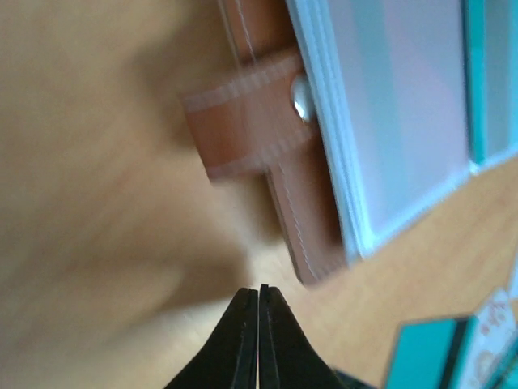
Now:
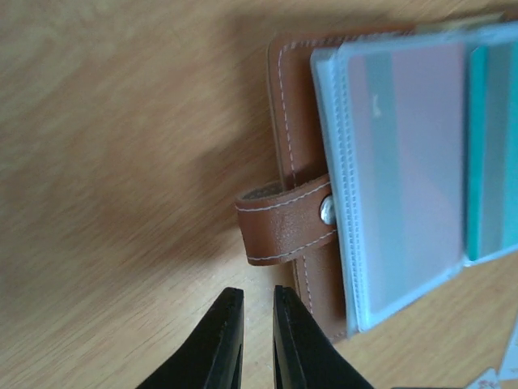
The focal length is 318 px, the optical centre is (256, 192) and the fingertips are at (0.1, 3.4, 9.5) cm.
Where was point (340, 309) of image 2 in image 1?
[334, 233]
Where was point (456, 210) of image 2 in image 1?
[457, 97]
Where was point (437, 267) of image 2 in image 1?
[441, 174]
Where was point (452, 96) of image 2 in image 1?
out of view
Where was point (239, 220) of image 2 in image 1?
[191, 123]
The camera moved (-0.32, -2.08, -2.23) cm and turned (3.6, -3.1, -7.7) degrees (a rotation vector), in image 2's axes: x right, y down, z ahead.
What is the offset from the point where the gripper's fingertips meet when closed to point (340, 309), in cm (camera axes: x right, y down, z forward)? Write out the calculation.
Same point in image 1: (334, 233)
Lens distortion: small
With the camera's turn undone = (334, 233) rotated by (-3.6, 3.1, 7.7) degrees = (346, 266)
Shift in y = 266 - 309 = -43 px
Pixels from centre = 266 - 192 = 74 px
Depth = (focal length × move down - pixels from centre × move ahead) / shift = (318 × (-2.08) - 74 × (-2.23)) / (-43) = (-661.44 - (-165.02)) / (-43) = -496.42 / (-43) = 11.5 cm
Right of the camera = (x - centre x) × depth / focal length = (340 - 256) × 11.5 / 318 = 3.0 cm
Down from the camera = (y - centre y) × depth / focal length = (309 - 192) × 11.5 / 318 = 4.2 cm
From the fingertips = (right, down, depth) - fingertips = (3.0, 4.2, 11.5) - (0.1, 3.4, 9.5) = (2.9, 0.8, 2.0) cm
Between the fingers? maybe
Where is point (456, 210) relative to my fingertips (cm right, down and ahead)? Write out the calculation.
Same point in image 1: (457, 97)
Lens distortion: small
With the camera's turn undone = (457, 97) rotated by (-3.6, 3.1, 7.7) degrees = (489, 145)
Shift in y = 145 - 210 = -65 px
Pixels from centre = 145 - 192 = -47 px
Depth = (focal length × move down - pixels from centre × move ahead) / shift = (318 × (-2.08) - (-47) × (-2.23)) / (-65) = (-661.44 - 104.81) / (-65) = -766.25 / (-65) = 11.8 cm
Right of the camera = (x - centre x) × depth / focal length = (456 - 256) × 11.8 / 318 = 7.4 cm
Down from the camera = (y - centre y) × depth / focal length = (210 - 192) × 11.8 / 318 = 0.7 cm
From the fingertips = (right, down, depth) - fingertips = (7.4, 0.7, 11.8) - (0.1, 3.4, 9.5) = (7.3, -2.7, 2.3) cm
Between the fingers? no
